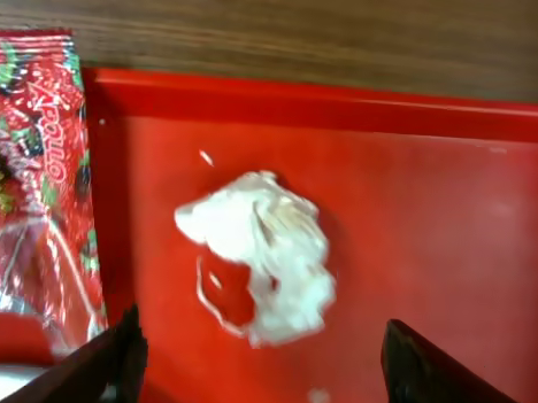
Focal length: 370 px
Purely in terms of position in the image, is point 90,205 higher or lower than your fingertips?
higher

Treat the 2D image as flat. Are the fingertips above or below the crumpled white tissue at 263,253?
below

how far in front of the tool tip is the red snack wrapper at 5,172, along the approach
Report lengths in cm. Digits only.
5.3

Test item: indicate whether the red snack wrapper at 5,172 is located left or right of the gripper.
left

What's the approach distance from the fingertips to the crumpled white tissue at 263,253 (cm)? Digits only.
5.3

